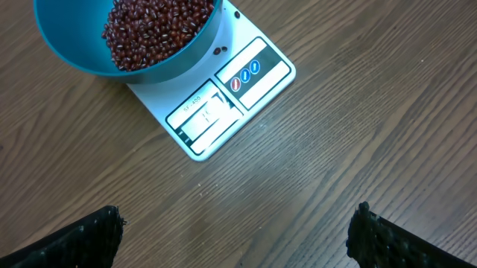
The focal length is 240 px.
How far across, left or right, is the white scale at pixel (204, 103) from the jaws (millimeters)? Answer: 38 left
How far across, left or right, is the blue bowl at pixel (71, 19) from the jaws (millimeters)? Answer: 163 left
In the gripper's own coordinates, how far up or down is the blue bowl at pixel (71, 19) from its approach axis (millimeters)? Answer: 70 up
